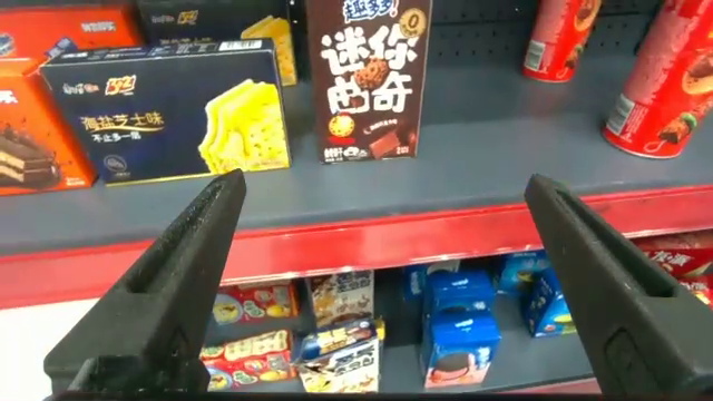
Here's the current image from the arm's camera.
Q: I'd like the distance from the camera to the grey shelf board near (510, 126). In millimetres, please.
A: It's about 390 millimetres away.
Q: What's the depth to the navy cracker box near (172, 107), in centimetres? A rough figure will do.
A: The navy cracker box near (172, 107) sits about 28 centimetres away.
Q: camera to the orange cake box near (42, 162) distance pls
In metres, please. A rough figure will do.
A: 0.29 metres.
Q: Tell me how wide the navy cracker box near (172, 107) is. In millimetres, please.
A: Probably around 105 millimetres.
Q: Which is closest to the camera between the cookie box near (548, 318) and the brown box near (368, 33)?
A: The brown box.
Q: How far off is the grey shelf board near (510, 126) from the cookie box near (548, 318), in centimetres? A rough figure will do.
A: It's about 37 centimetres.
